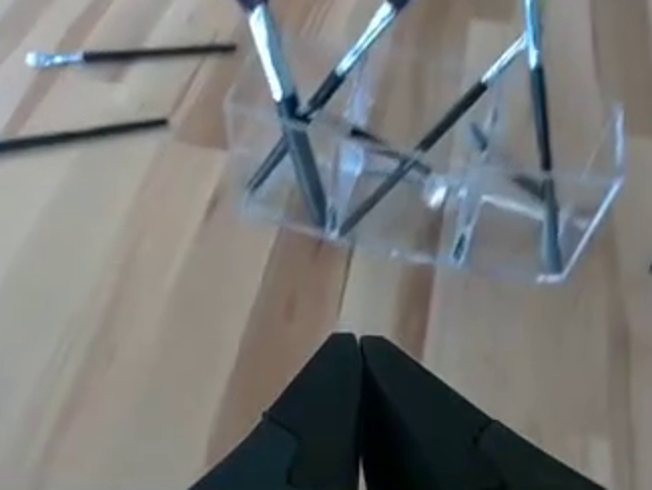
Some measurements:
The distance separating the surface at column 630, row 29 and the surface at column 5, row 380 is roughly 47 centimetres.
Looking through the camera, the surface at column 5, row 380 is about 30 centimetres away.
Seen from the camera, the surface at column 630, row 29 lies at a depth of 49 centimetres.
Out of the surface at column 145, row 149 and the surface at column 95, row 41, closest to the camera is the surface at column 145, row 149.
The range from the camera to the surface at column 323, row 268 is 35 centimetres.
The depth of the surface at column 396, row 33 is 48 centimetres.
